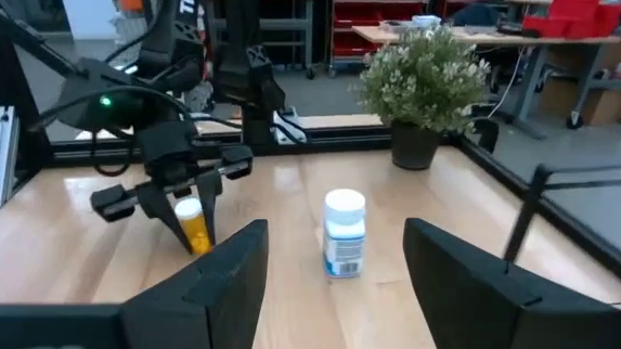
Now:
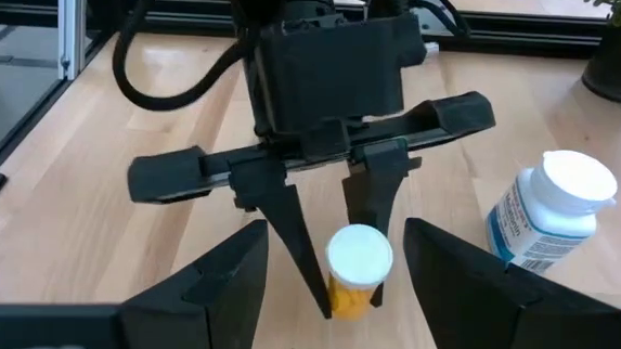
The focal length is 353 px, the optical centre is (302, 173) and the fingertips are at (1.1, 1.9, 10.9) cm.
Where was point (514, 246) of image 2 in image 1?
[330, 257]
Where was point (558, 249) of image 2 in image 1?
[352, 251]
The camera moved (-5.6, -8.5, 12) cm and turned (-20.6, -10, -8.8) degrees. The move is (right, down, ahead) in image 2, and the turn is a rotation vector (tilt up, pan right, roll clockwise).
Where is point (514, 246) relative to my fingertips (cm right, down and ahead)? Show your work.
Same point in image 1: (330, 257)
Lens distortion: small
Corrected for the turn = (330, 257) rotated by (20.6, 10, 8.8) degrees = (389, 137)
Disparity in x = 389 − 514 = -125 px
Pixels from centre = 389 − 302 = 87 px
Depth = (focal length × move right − pixels from centre × move ahead) ÷ disparity = (353 × (-5.6) − 87 × 12) ÷ (-125) = (-1976.8 − 1044) ÷ (-125) = -3020.8 ÷ (-125) = 24.2 cm
Right of the camera ≈ 14.7 cm
Down from the camera ≈ 5.1 cm
From the fingertips = (right, down, depth) − fingertips = (14.7, 5.1, 24.2) − (1.1, 1.9, 10.9) = (13.6, 3.2, 13.3) cm
Between the fingers? no
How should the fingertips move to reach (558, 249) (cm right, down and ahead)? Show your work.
Same point in image 1: (352, 251)
Lens distortion: small
Corrected for the turn = (352, 251) rotated by (20.6, 10, 8.8) degrees = (413, 135)
Disparity in x = 413 − 558 = -145 px
Pixels from centre = 413 − 302 = 111 px
Depth = (focal length × move right − pixels from centre × move ahead) ÷ disparity = (353 × (-5.6) − 111 × 12) ÷ (-145) = (-1976.8 − 1332) ÷ (-145) = -3308.8 ÷ (-145) = 22.8 cm
Right of the camera ≈ 16.8 cm
Down from the camera ≈ 5.0 cm
From the fingertips = (right, down, depth) − fingertips = (16.8, 5.0, 22.8) − (1.1, 1.9, 10.9) = (15.7, 3.1, 11.9) cm
Between the fingers? no
